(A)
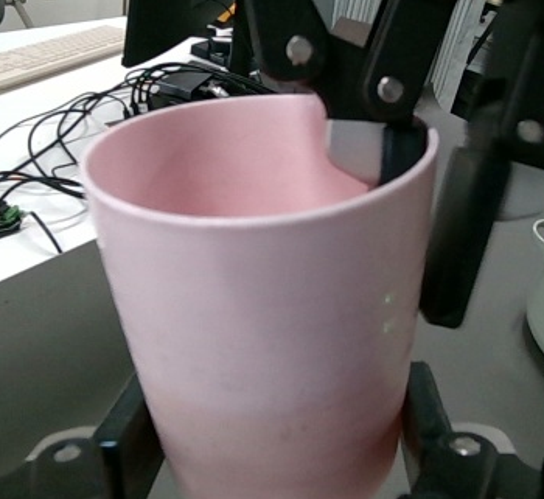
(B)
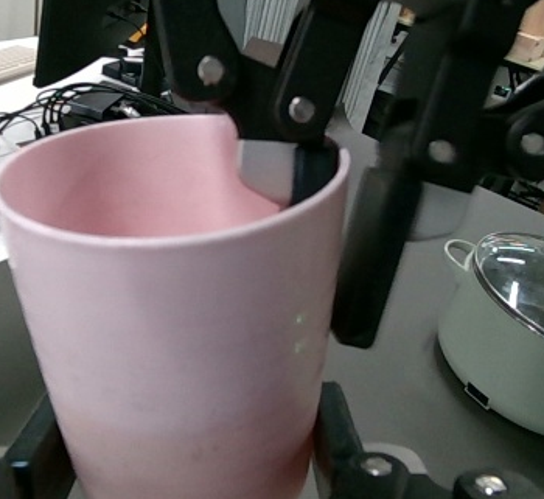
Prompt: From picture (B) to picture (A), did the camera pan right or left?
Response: Left.

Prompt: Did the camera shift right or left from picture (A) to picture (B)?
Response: Right.

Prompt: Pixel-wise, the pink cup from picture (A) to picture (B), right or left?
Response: Left.

